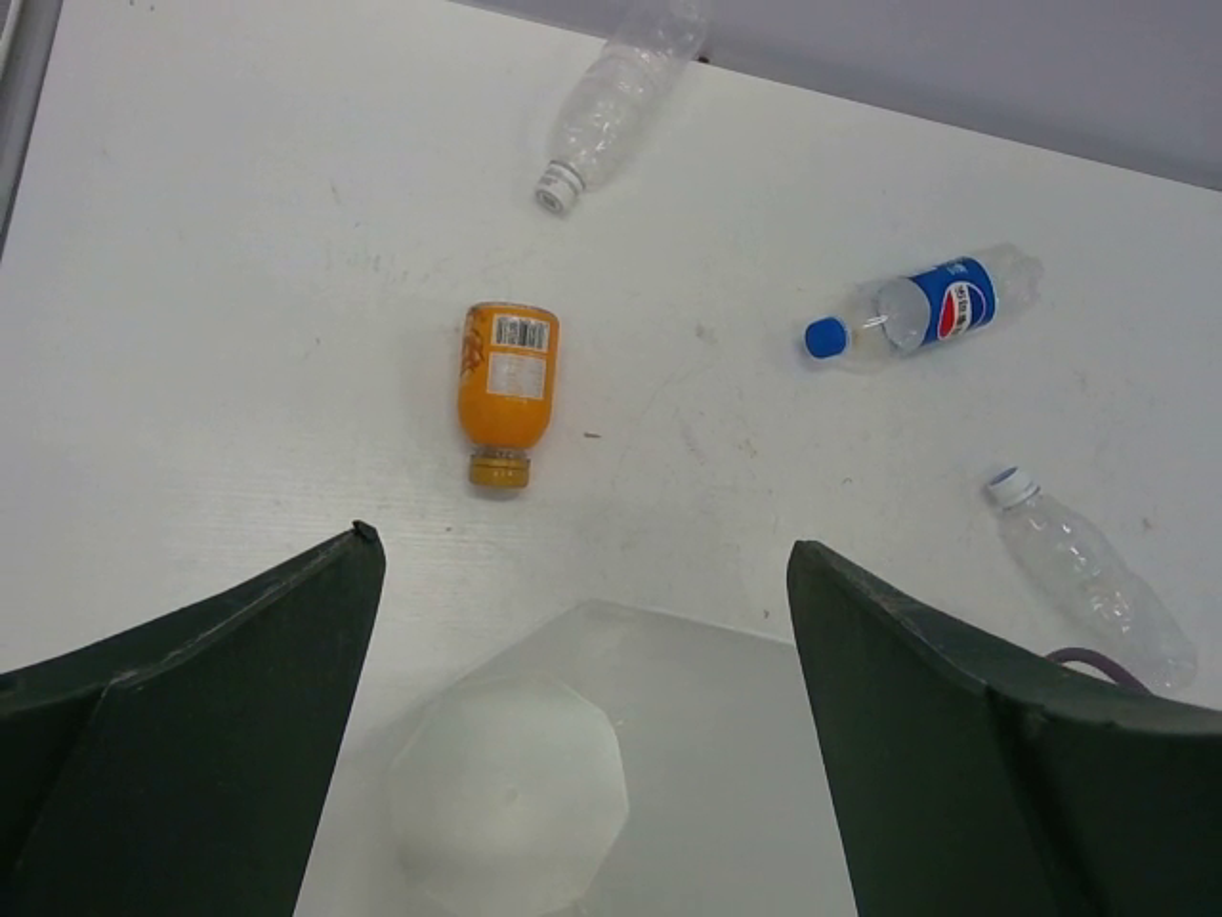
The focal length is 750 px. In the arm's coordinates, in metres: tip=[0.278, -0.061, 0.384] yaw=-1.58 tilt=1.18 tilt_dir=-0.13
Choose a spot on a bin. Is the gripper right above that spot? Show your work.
Bin: at (707, 765)
Going straight down, the gripper lands at: (444, 637)
Error right in the picture: about 0.186 m
Error up in the picture: about -0.081 m
Picture right, in the arm's axes = (cos(yaw), sin(yaw)) = (cos(-1.58), sin(-1.58)) = (-0.009, -1.000)
Picture up, in the arm's axes = (-sin(yaw), cos(yaw)) = (1.000, -0.009)
Move = error right * picture right + error up * picture up = 0.186 * (-0.009, -1.000) + (-0.081) * (1.000, -0.009) = (-0.083, -0.185) m
New position = tip + move = (0.278, -0.061) + (-0.083, -0.185) = (0.195, -0.246) m
Distance to move = sqrt((-0.083)^2 + (-0.185)^2) = 0.203 m
Lined up (within 0.02 m)? 0.203 >= 0.02, so no
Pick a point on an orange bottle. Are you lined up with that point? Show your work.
Orange bottle: at (506, 383)
Going straight down, the gripper lands at: (444, 637)
Error right in the picture: about 0.024 m
Error up in the picture: about 0.155 m
Picture right, in the arm's axes = (cos(yaw), sin(yaw)) = (cos(-1.58), sin(-1.58)) = (-0.009, -1.000)
Picture up, in the arm's axes = (-sin(yaw), cos(yaw)) = (1.000, -0.009)
Move = error right * picture right + error up * picture up = 0.024 * (-0.009, -1.000) + 0.155 * (1.000, -0.009) = (0.155, -0.025) m
New position = tip + move = (0.278, -0.061) + (0.155, -0.025) = (0.433, -0.086) m
Distance to move = sqrt(0.155^2 + (-0.025)^2) = 0.157 m
Lined up (within 0.02 m)? 0.157 >= 0.02, so no
